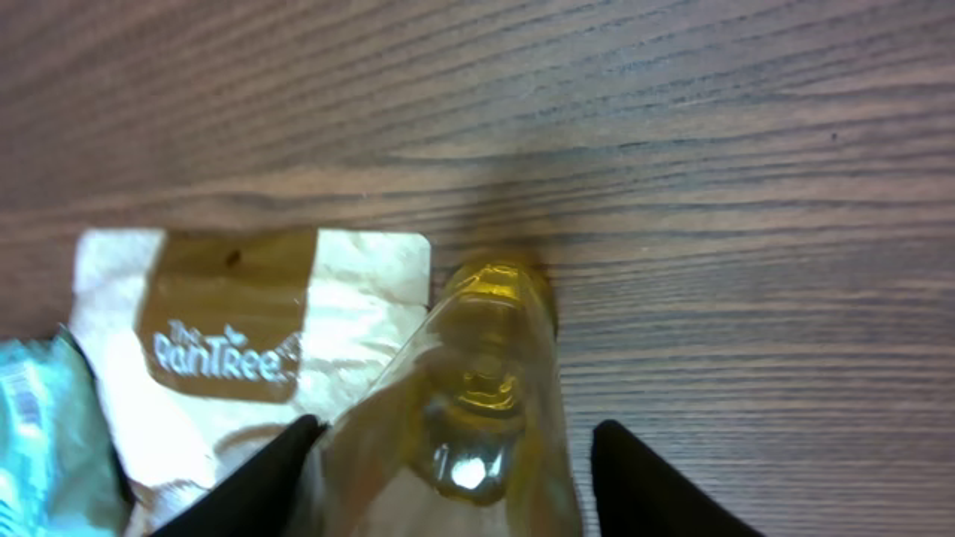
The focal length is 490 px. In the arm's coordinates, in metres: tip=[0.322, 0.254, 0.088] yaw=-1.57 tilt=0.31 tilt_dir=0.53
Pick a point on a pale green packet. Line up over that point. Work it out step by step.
Pale green packet: at (61, 497)
Spot straight below the gripper: (513, 318)
Gap right in the image ~ -0.184 m
Gap up in the image ~ -0.079 m
Image right, in the arm's axes = (cos(yaw), sin(yaw)) = (cos(-1.57), sin(-1.57)) = (0.001, -1.000)
Image up, in the arm's axes = (-sin(yaw), cos(yaw)) = (1.000, 0.001)
Move = gap right * image right + gap up * image up = -0.184 * (0.001, -1.000) + (-0.079) * (1.000, 0.001) = (-0.079, 0.184) m
Target = tip + move = (0.322, 0.254) + (-0.079, 0.184) = (0.243, 0.438) m
Length of the move = sqrt((-0.079)**2 + 0.184**2) = 0.200 m
Lined up to begin with (within 0.02 m)? 0.200 >= 0.02, so no
